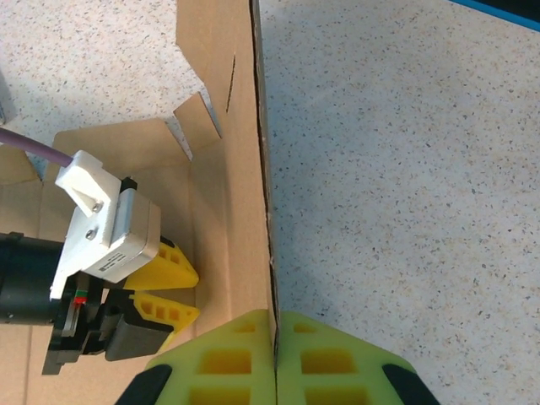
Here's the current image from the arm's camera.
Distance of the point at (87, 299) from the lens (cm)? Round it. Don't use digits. Twenty centimetres.
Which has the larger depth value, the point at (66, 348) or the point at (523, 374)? The point at (523, 374).
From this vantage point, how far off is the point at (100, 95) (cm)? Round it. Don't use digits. Thirty-five centimetres.
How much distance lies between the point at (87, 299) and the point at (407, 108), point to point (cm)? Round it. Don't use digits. Thirty-one centimetres.
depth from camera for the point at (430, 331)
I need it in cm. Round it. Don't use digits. Twenty-seven centimetres.
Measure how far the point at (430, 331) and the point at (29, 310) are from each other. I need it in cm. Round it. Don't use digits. Twenty-nine centimetres.
